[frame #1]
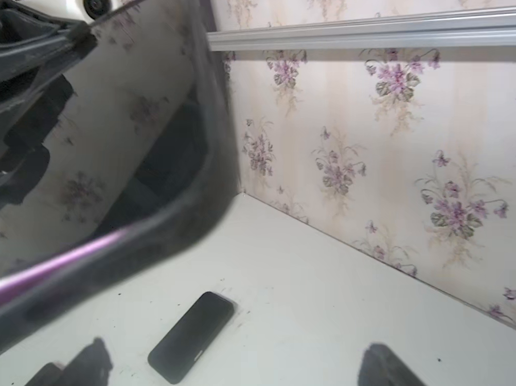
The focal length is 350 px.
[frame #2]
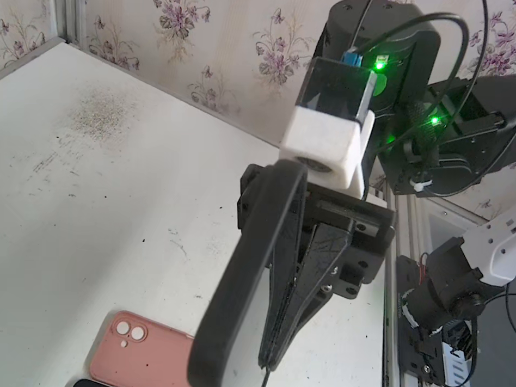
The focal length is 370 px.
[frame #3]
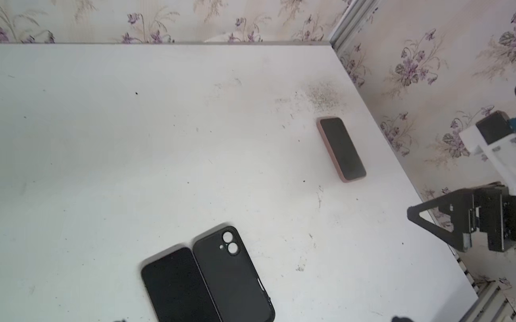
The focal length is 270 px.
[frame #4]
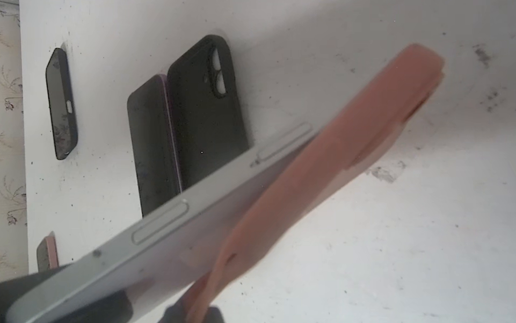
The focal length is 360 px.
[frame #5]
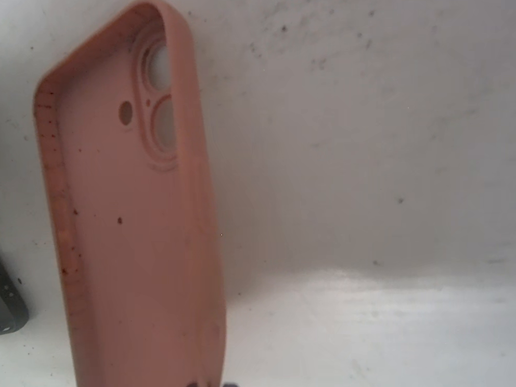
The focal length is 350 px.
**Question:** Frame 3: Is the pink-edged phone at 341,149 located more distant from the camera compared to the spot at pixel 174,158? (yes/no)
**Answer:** yes

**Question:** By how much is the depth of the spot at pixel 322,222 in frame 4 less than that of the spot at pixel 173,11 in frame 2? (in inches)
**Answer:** 20.0 inches

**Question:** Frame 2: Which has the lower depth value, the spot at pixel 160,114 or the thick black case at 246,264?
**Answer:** the thick black case at 246,264

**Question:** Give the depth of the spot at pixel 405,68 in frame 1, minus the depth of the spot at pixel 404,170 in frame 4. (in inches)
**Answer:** 13.4 inches

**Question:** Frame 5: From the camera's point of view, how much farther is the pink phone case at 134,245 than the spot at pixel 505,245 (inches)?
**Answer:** 0.9 inches

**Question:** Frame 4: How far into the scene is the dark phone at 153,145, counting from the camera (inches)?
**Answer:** 12.5 inches

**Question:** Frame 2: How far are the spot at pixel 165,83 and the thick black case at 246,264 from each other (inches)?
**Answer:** 31.0 inches

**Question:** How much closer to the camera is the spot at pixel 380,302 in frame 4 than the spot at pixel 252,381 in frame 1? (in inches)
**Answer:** 12.5 inches

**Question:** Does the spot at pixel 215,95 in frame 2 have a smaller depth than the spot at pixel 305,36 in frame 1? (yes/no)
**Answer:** no

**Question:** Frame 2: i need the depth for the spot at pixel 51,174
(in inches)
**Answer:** 20.7 inches

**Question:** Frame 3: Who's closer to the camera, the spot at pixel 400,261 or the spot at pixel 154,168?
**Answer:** the spot at pixel 154,168

